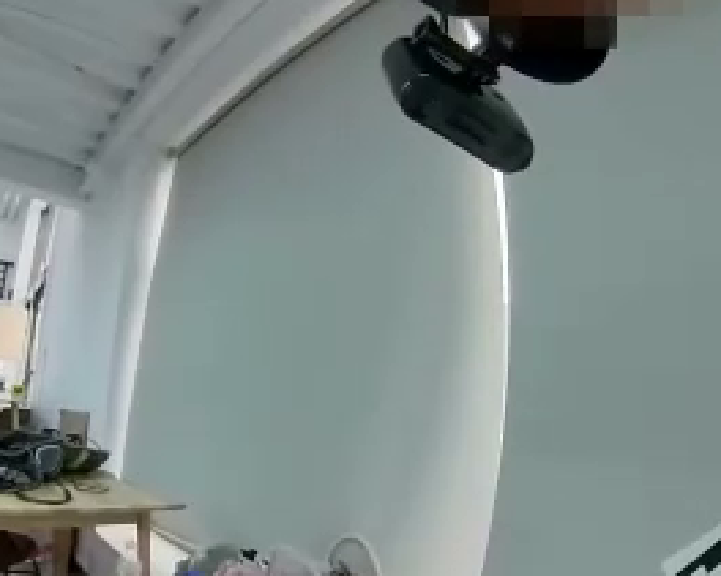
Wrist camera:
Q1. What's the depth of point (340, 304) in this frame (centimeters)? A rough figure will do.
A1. Roughly 120 cm from the viewpoint.

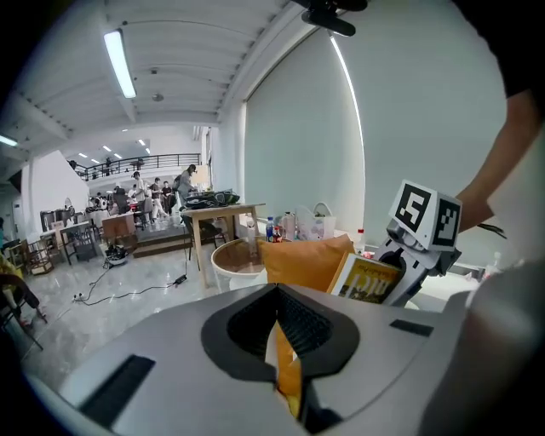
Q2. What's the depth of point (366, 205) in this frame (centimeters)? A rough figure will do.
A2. Roughly 68 cm from the viewpoint.

